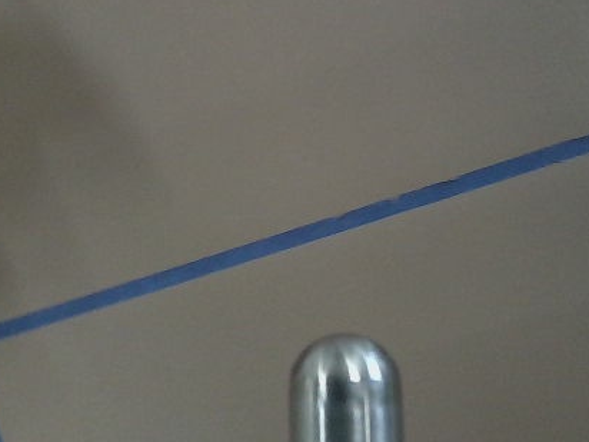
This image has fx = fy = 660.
- Camera distance of pixel (6,334)? Reply in plain English.
- Looks like 38.4 centimetres.
- Which lies at a shorter distance from the camera: pixel (295,256) or pixel (309,366)? Reply in plain English.
- Closer: pixel (309,366)
- Could you estimate how far pixel (482,210) is from the camera? Reply in plain English.
- Around 35.6 centimetres.
- Pixel (122,276) closer than 70 centimetres to the lens?
- yes
